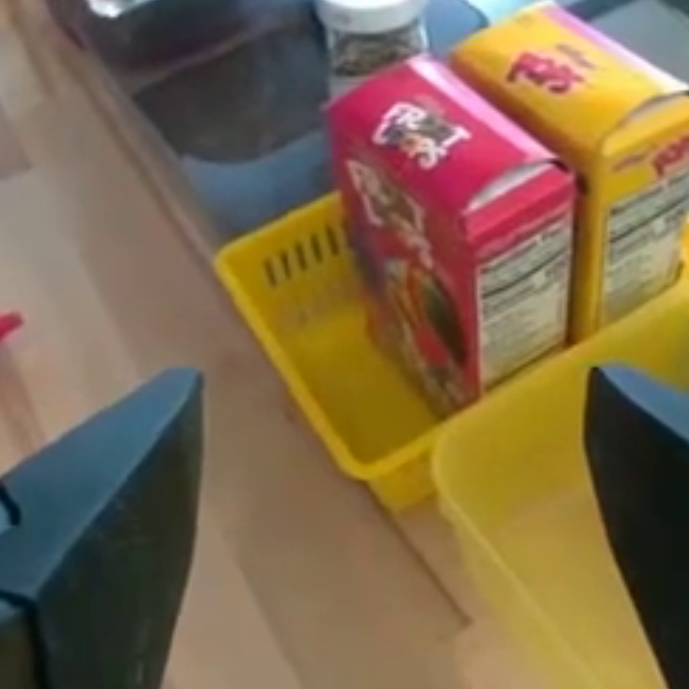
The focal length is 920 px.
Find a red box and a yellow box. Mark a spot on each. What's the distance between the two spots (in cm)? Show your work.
Red box: pixel (456, 190), depth: about 24.8 cm
Yellow box: pixel (600, 105), depth: about 26.0 cm
Offset in the image plane: about 4.9 cm
Depth offset = 26.0 - 24.8 = 1.2 cm
Straight-line distance = sqrt(offset in the image plane^2 + depth offset^2) = sqrt(4.9^2 + 1.2^2) = 5.0 cm
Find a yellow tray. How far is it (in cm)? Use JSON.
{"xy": [286, 266], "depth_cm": 35.5}
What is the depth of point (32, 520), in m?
0.068
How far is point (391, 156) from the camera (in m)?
0.267
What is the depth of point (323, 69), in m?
0.501
